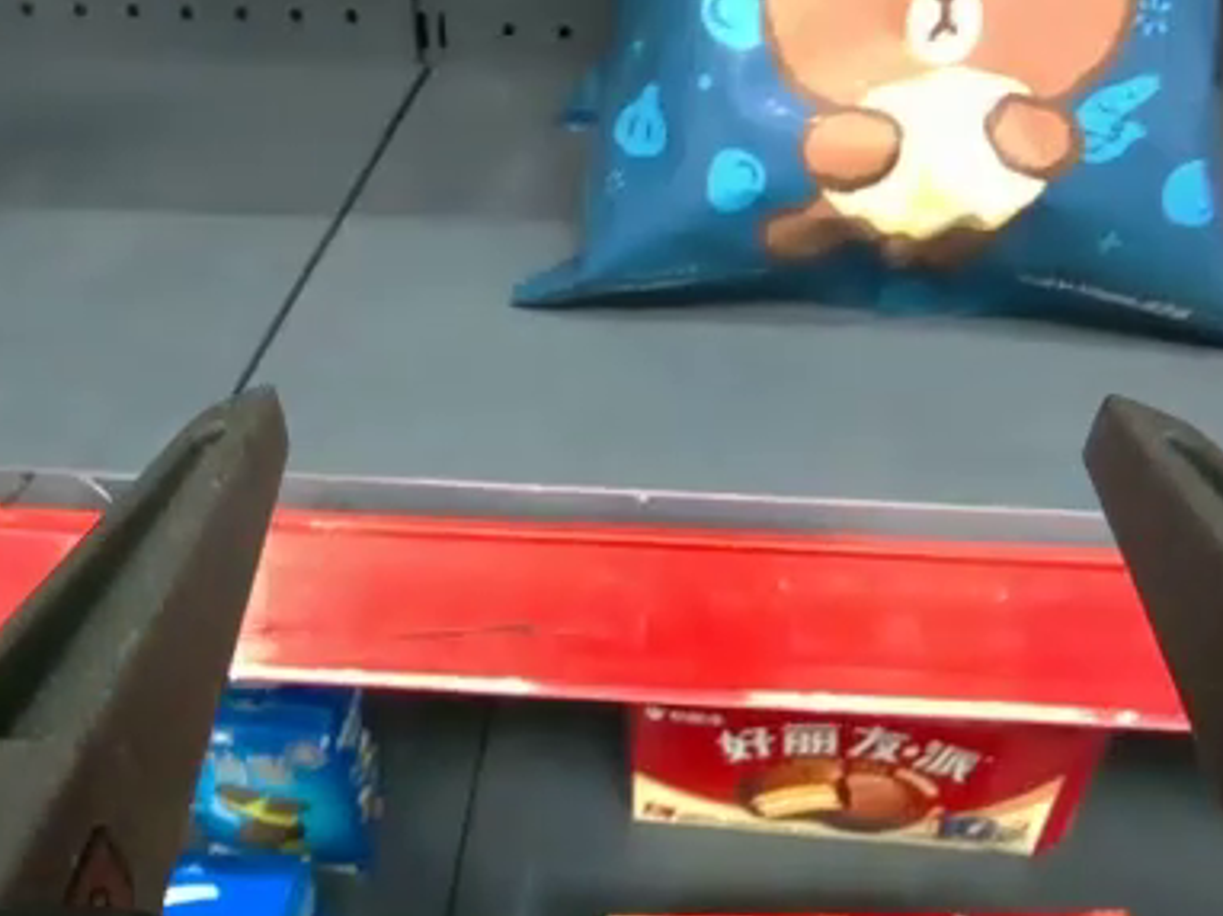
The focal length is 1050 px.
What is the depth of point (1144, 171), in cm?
26.7
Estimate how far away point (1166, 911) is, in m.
0.621
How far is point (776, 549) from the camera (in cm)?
23.8
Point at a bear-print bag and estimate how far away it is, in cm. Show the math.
Location: (898, 94)
Edges: (590, 113), (1211, 113)
Apparent size = 1211 − 590 = 621 px
Actual size ≈ 16.3 cm
Depth = focal length × actual size ÷ apparent size = 1050 × 16.3 ÷ 621 = 27.6 cm
